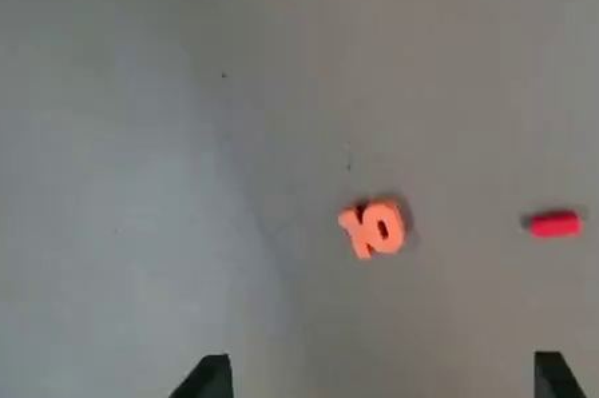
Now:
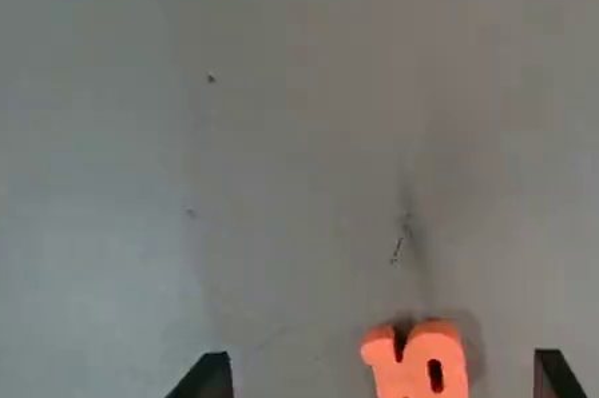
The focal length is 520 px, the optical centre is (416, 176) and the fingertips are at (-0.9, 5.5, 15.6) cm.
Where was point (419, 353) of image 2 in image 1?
[372, 218]
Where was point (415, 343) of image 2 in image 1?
[368, 213]
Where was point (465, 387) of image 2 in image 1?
[400, 234]
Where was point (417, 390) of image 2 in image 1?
[373, 238]
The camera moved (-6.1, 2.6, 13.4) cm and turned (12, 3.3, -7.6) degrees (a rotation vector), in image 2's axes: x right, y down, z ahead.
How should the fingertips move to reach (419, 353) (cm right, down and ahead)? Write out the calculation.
Same point in image 1: (372, 218)
Lens distortion: small
Without the rotation = (372, 218) rotated by (-12, -3.3, 7.6) degrees = (326, 323)
Parallax in x = 326 - 419 = -93 px
Pixels from centre = 326 - 416 = -90 px
Depth = (focal length · move right - pixels from centre · move ahead) / parallax = (520 · (-6.1) - (-90) · 13.4) / (-93) = (-3172 - (-1206)) / (-93) = -1966 / (-93) = 21.1 cm
Right of the camera = (x - centre x) · depth / focal length = (419 - 416) · 21.1 / 520 = 0.1 cm
Down from the camera = (y - centre y) · depth / focal length = (353 - 176) · 21.1 / 520 = 7.2 cm
From the fingertips = (right, down, depth) - fingertips = (0.1, 7.2, 21.1) - (-0.9, 5.5, 15.6) = (1.0, 1.7, 5.5) cm
Between the fingers? no
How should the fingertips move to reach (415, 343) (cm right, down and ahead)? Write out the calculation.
Same point in image 1: (368, 213)
Lens distortion: small
Without the rotation = (368, 213) rotated by (-12, -3.3, 7.6) degrees = (323, 317)
Parallax in x = 323 - 415 = -92 px
Pixels from centre = 323 - 416 = -93 px
Depth = (focal length · move right - pixels from centre · move ahead) / parallax = (520 · (-6.1) - (-93) · 13.4) / (-92) = (-3172 - (-1246.2)) / (-92) = -1925.8 / (-92) = 20.9 cm
Right of the camera = (x - centre x) · depth / focal length = (415 - 416) · 20.9 / 520 = 0.0 cm
Down from the camera = (y - centre y) · depth / focal length = (343 - 176) · 20.9 / 520 = 6.7 cm
From the fingertips = (right, down, depth) - fingertips = (0.0, 6.7, 20.9) - (-0.9, 5.5, 15.6) = (0.9, 1.2, 5.3) cm
Between the fingers? no
